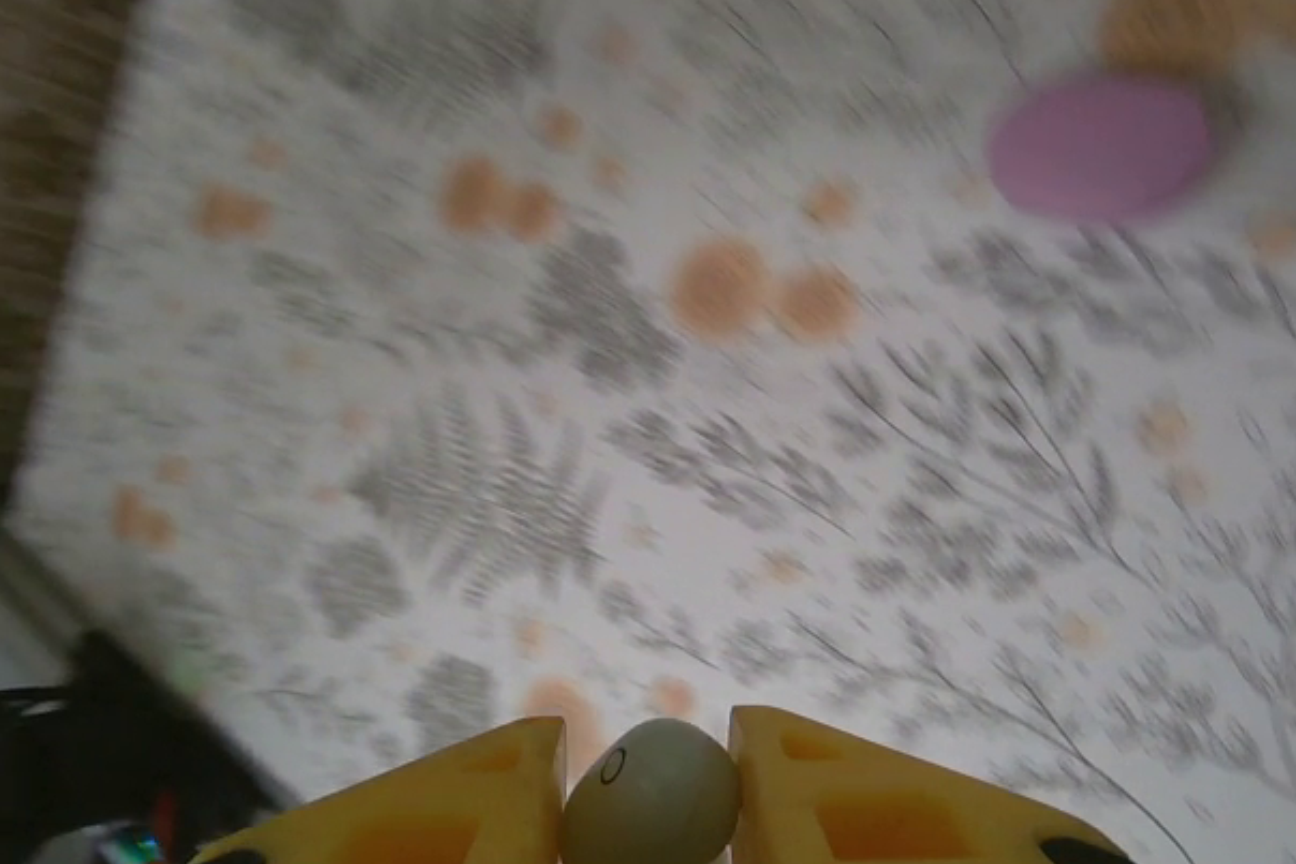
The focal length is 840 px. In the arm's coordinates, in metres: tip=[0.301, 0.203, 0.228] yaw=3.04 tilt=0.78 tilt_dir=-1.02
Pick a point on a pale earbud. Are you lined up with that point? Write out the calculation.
Pale earbud: pixel (644, 820)
Where the gripper would land if lowered straight down: (647, 751)
Offset right in the image ≈ 0.006 m
Offset up in the image ≈ -0.003 m
Image right, in the arm's axes = (cos(yaw), sin(yaw)) = (cos(3.04), sin(3.04)) = (-0.995, 0.101)
Image up, in the arm's axes = (-sin(yaw), cos(yaw)) = (-0.101, -0.995)
Move = offset right × image right + offset up × image up = 0.006 × (-0.995, 0.101) + (-0.003) × (-0.101, -0.995) = (-0.006, 0.004) m
New position = tip + move = (0.301, 0.203) + (-0.006, 0.004) = (0.295, 0.207) m
Distance to move = √((-0.006)² + 0.004²) = 0.007 m
Lined up (within 0.02 m)? 0.007 < 0.02, so yes
